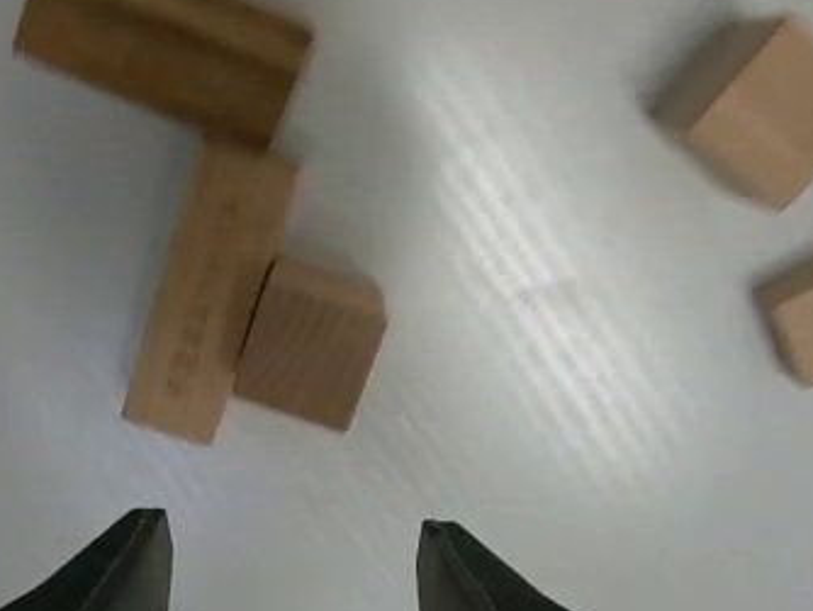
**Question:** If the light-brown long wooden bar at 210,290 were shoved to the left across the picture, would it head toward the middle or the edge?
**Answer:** the edge

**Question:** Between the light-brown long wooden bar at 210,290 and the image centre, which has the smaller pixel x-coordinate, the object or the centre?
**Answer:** the object

